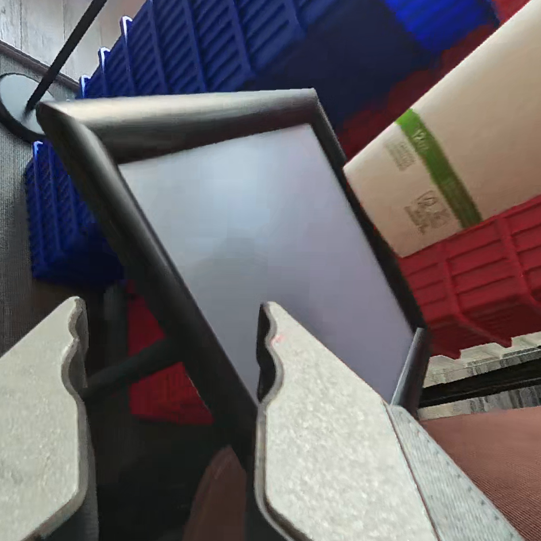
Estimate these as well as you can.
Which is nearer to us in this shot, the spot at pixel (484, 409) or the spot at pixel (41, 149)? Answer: spot at pixel (41, 149)
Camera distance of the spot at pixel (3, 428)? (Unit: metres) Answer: 0.074
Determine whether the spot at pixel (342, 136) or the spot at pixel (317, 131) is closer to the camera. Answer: spot at pixel (317, 131)
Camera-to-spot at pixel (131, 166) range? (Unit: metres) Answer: 0.199
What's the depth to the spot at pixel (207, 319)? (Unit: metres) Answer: 0.199
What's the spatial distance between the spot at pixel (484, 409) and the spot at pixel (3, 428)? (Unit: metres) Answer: 3.670
